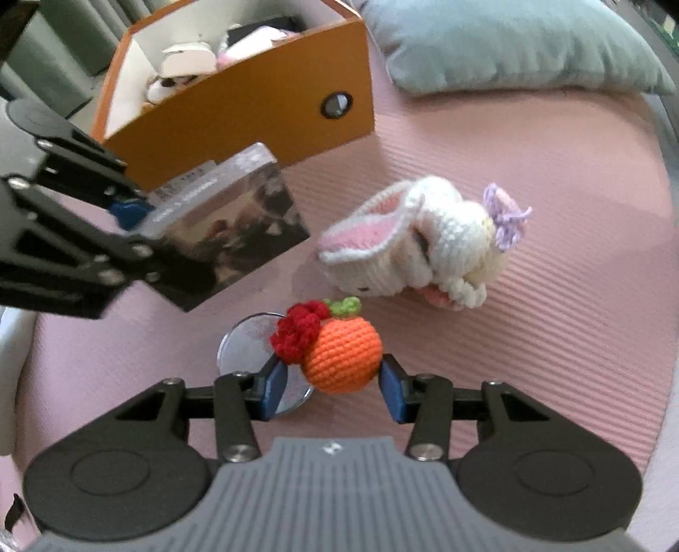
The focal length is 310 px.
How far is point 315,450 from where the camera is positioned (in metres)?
0.057

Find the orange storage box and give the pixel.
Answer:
(238, 111)

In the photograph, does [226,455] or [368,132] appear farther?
[368,132]

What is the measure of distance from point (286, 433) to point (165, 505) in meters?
0.173

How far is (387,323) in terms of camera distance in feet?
0.690

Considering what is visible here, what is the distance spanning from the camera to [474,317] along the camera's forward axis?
20.2 cm

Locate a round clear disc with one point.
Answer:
(245, 339)

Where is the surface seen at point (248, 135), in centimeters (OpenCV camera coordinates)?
(-7.7, -12.1, 21.9)

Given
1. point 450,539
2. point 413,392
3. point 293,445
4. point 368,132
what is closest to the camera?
point 450,539

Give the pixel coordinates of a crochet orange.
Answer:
(344, 356)

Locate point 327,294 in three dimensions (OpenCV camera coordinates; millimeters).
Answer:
(-13, 6, 227)

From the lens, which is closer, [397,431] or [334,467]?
[334,467]

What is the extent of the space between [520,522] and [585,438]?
0.032m

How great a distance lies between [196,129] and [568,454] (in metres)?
0.264

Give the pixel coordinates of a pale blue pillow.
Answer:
(509, 46)

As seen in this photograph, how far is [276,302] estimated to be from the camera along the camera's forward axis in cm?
23.3

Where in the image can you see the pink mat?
(551,339)

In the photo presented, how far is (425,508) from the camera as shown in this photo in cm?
4.1

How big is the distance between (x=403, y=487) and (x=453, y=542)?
15mm

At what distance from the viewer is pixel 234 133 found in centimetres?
21.2

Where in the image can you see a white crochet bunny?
[427,242]

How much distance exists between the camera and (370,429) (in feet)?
0.624

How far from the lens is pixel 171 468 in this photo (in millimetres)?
46
